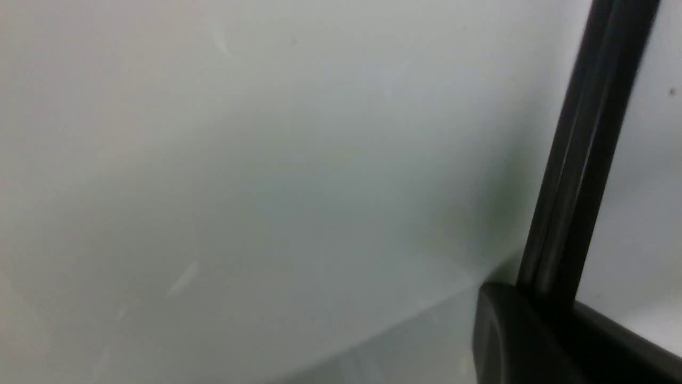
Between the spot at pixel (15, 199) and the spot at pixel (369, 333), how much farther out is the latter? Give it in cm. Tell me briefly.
Looks like 2.3cm.
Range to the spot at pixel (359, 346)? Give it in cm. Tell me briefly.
11.1cm, roughly.
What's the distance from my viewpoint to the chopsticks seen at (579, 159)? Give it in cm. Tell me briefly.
It's roughly 10.3cm from the lens.
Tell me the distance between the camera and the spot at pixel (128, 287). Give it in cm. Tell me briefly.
9.7cm or so.
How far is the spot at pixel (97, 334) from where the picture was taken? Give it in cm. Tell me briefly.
Maybe 9.9cm.
